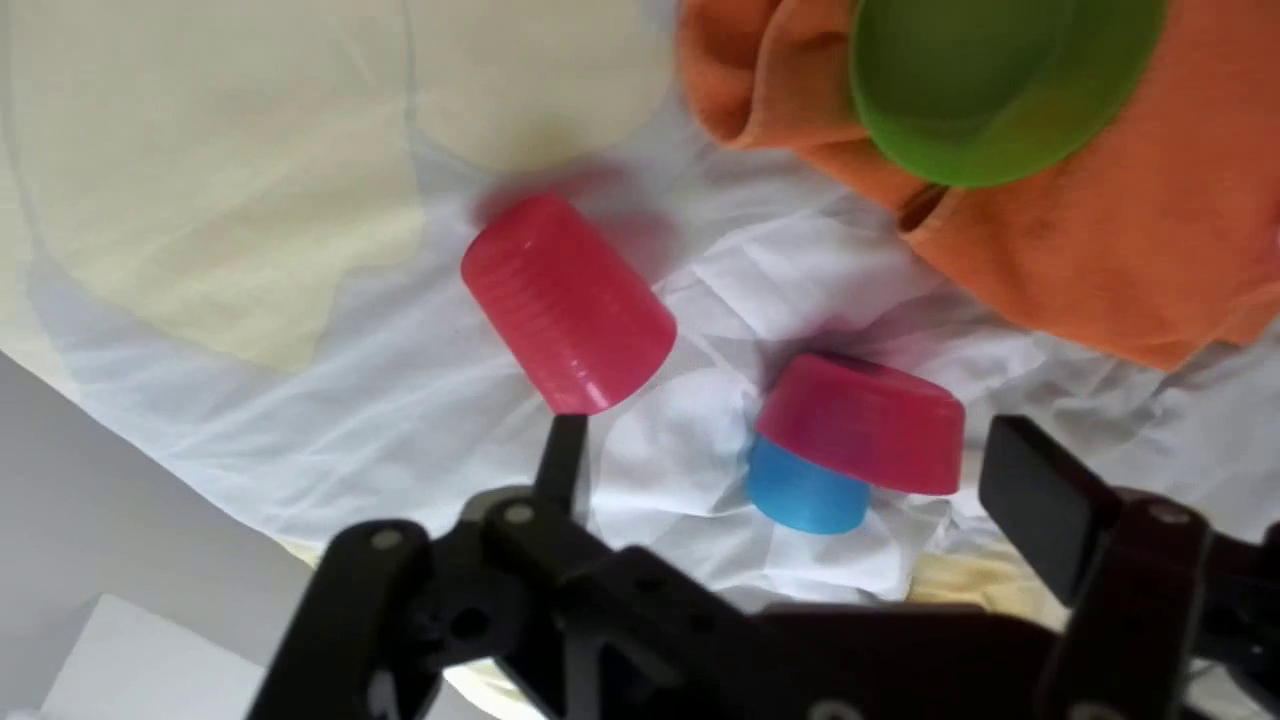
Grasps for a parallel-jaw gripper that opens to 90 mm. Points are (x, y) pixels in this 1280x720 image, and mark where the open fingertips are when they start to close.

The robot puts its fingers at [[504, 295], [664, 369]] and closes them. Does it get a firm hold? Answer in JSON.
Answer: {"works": false, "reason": "slips"}

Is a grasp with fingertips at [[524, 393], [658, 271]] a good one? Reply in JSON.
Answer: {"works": true}

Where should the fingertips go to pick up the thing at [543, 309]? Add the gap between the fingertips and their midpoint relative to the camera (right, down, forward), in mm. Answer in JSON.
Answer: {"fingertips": [[518, 380], [651, 272]], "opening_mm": 80, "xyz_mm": [-28, -16, 332]}

